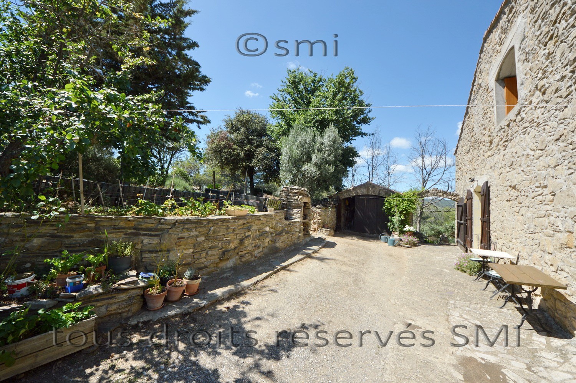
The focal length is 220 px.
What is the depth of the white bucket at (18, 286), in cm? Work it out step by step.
Endpoints: (7, 279), (33, 279)
Physical size ≈ 30.2 cm
Size in pixels = 33 - 7 = 26 px
Depth = focal length * physical size / size in pixels = 220 * 30.2 / 26 = 255.5 cm
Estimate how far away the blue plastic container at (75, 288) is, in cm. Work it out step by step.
Endpoints: (65, 290), (83, 287)
Physical size ≈ 22.3 cm
Size in pixels = sqrt((83 - 65)^2 + (290 - 287)^2) = 18 px
Depth = focal length * physical size / size in pixels = 220 * 22.3 / 18 = 272.6 cm
